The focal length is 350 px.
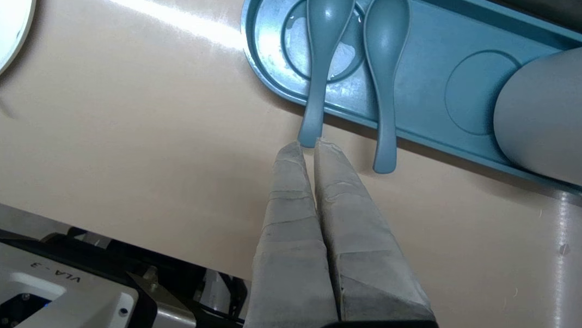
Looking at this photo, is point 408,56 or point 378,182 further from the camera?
point 378,182

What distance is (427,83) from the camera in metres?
0.31

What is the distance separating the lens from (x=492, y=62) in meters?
0.31

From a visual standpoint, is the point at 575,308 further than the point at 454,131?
Yes

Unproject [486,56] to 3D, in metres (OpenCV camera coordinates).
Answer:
(0.170, -0.093, 0.307)

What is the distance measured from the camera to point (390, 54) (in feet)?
0.92

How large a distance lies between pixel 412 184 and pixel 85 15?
347 millimetres

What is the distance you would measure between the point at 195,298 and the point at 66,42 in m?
0.32

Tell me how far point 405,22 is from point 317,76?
0.08 meters

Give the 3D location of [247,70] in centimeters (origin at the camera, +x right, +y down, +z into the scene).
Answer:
(-4.0, -8.6, 32.5)

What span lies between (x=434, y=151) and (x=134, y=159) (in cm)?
29.5

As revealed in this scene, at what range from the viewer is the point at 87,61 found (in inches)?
12.59

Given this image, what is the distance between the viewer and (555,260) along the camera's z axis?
0.38 meters

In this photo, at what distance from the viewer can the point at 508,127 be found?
0.28 metres

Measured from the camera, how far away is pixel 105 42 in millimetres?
317

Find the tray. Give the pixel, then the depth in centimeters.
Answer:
(424, 115), 31.4 centimeters

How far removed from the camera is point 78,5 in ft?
1.02
